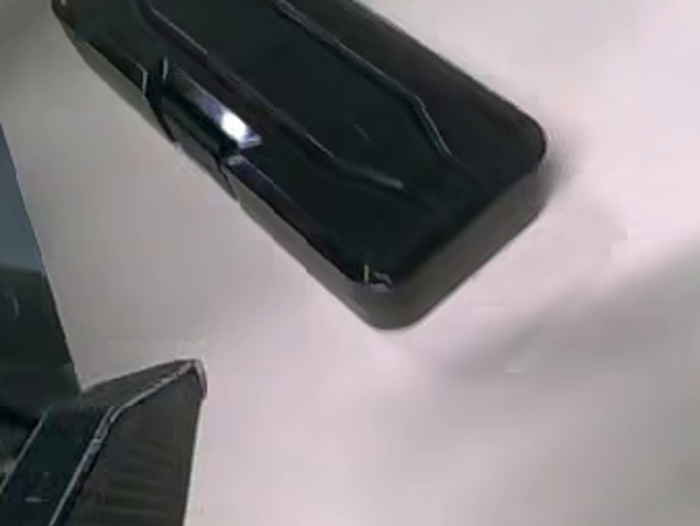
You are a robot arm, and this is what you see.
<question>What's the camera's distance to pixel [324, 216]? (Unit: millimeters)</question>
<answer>Approximately 247 mm</answer>
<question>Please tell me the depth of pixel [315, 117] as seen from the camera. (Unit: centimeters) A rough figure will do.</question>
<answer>Approximately 27 cm</answer>
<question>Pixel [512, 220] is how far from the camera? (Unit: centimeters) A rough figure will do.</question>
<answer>Approximately 26 cm</answer>
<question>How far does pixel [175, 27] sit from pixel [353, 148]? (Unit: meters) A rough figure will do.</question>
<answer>Approximately 0.09 m</answer>
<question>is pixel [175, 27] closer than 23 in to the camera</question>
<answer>Yes</answer>
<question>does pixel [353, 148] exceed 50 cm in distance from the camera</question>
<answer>No</answer>
